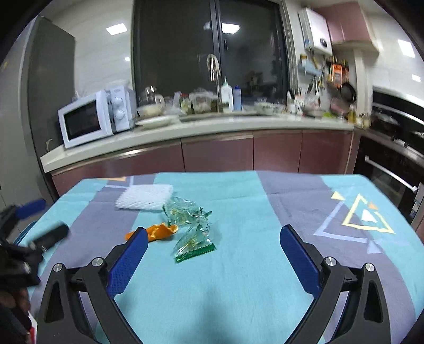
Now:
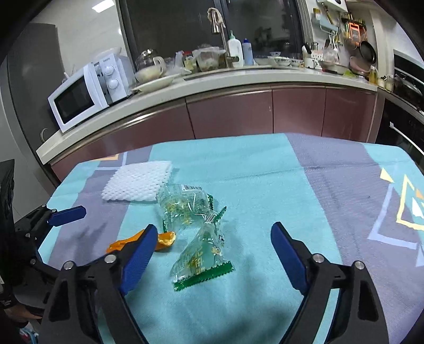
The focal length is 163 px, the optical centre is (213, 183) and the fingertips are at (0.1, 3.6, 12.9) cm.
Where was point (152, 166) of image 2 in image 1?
[157, 187]
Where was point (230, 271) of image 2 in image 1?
[213, 249]
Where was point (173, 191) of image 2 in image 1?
[177, 201]
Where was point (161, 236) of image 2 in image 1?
[169, 227]
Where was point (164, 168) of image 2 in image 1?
[166, 189]
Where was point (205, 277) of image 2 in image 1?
[197, 253]
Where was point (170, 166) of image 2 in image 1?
[171, 189]
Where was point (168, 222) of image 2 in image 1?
[172, 221]
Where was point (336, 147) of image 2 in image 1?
[296, 179]
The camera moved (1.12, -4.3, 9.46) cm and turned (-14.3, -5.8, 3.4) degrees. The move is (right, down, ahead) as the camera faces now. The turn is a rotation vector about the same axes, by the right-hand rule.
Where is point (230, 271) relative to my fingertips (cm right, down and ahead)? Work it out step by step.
Match in image 1: (213, 249)
Lens distortion: large, but it mostly cancels out here
Corrected for the turn = (213, 249) rotated by (14.3, 5.8, -3.4) degrees = (232, 205)
Shift in y = 205 − 271 = -66 px
Pixels from centre = 205 − 183 = 22 px
Depth = (focal length × move down − pixels from centre × move ahead) ÷ shift = (163 × (-4.3) − 22 × 9.46) ÷ (-66) = (-700.9 − 208.12) ÷ (-66) = -909.02 ÷ (-66) = 13.8 cm
Right of the camera ≈ 1.7 cm
Down from the camera ≈ 8.3 cm
From the fingertips = (right, down, depth) − fingertips = (1.7, 8.3, 13.8) − (0.1, 3.6, 12.9) = (1.6, 4.7, 0.9) cm
Between the fingers? no
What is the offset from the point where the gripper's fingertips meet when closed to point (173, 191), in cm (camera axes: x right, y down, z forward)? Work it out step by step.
Match in image 1: (177, 201)
Lens distortion: small
Corrected for the turn = (177, 201) rotated by (14.3, 5.8, -3.4) degrees = (194, 162)
Shift in y = 162 − 191 = -29 px
Pixels from centre = 162 − 183 = -21 px
Depth = (focal length × move down − pixels from centre × move ahead) ÷ shift = (163 × (-4.3) − (-21) × 9.46) ÷ (-29) = (-700.9 − (-198.66)) ÷ (-29) = -502.24 ÷ (-29) = 17.3 cm
Right of the camera = (x − centre x) × depth ÷ focal length = (173 − 213) × 17.3 ÷ 163 = -4.2 cm
Down from the camera = (y − centre y) × depth ÷ focal length = (191 − 183) × 17.3 ÷ 163 = 0.8 cm
From the fingertips = (right, down, depth) − fingertips = (-4.2, 0.8, 17.3) − (0.1, 3.6, 12.9) = (-4.3, -2.8, 4.4) cm
Between the fingers? no
